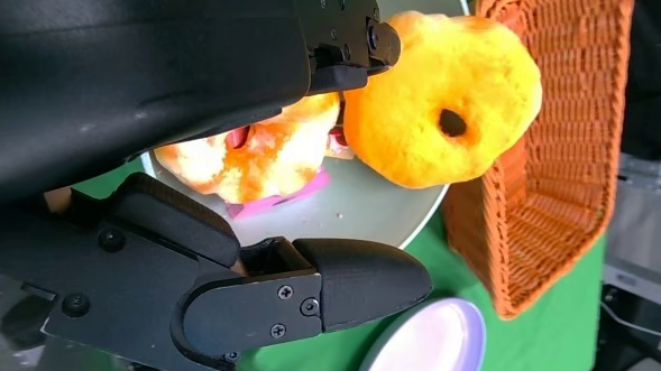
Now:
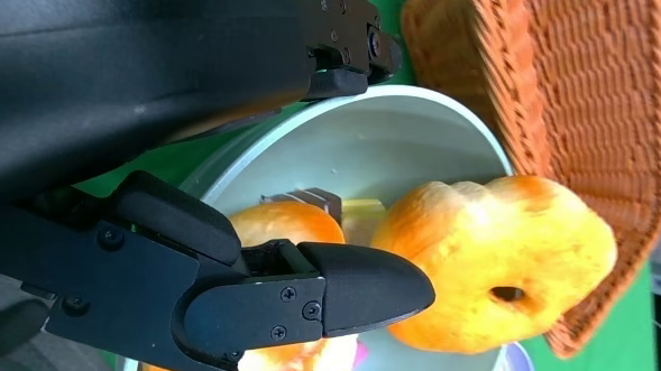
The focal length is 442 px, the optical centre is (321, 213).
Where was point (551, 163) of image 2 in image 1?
[525, 167]
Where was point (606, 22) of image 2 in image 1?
[582, 64]
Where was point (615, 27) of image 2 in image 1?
[588, 68]
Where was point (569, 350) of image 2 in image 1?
[510, 314]
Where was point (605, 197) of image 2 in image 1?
[564, 201]
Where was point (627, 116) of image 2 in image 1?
[589, 139]
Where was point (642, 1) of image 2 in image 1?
[610, 52]
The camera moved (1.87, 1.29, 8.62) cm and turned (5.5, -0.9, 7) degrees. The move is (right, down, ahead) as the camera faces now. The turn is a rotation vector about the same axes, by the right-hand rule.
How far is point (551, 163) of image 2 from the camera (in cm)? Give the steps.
Match in image 1: (525, 167)
Lens distortion: small
Corrected for the turn = (525, 167) rotated by (-5.5, 0.9, -7) degrees = (527, 184)
Parallax in x = 527 − 551 = -24 px
Pixels from centre = 527 − 321 = 206 px
Depth = (focal length × move right − pixels from centre × move ahead) / parallax = (442 × 1.87 − 206 × 8.62) / (-24) = (826.54 − 1775.72) / (-24) = -949.18 / (-24) = 39.5 cm
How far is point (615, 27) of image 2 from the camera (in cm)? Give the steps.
Match in image 1: (588, 68)
Lens distortion: small
Corrected for the turn = (588, 68) rotated by (-5.5, 0.9, -7) degrees = (573, 82)
Parallax in y = 82 − 27 = 55 px
Pixels from centre = 82 − 213 = -131 px
Depth = (focal length × move down − pixels from centre × move ahead) / parallax = (442 × 1.29 − (-131) × 8.62) / 55 = (570.18 − (-1129.22)) / 55 = 1699.4 / 55 = 30.9 cm
